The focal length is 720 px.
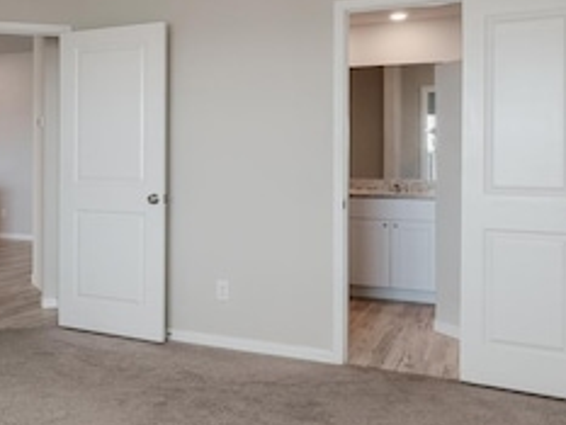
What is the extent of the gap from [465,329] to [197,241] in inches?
63.0

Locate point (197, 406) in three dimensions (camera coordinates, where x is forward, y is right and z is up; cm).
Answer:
(349, -42, -92)

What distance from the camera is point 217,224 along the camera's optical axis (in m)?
4.60

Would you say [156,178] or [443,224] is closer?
[156,178]

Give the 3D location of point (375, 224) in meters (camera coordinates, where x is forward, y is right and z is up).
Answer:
(6.24, 0.69, -0.08)

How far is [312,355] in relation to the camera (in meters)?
4.44

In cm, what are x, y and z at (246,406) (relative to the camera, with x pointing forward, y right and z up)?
(355, -20, -92)

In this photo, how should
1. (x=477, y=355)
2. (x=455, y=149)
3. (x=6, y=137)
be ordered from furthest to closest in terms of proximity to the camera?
(x=6, y=137) → (x=455, y=149) → (x=477, y=355)

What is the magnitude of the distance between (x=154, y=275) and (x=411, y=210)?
94.7 inches

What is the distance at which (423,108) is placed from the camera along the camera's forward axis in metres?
7.24

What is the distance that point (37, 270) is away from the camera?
594 cm

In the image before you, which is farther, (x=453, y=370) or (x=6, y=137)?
(x=6, y=137)

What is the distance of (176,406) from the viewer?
346cm

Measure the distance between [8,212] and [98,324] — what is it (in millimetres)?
5384

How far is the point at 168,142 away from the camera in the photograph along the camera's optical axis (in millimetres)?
4642

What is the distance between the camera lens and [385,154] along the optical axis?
7287 millimetres

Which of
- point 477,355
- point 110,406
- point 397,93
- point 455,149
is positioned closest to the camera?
point 110,406

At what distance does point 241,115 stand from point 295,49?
51 centimetres

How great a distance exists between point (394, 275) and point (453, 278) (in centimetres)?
97

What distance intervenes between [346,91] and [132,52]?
53.9 inches

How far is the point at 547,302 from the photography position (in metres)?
3.96

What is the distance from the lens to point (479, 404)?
3814 mm

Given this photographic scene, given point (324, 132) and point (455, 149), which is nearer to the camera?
point (324, 132)
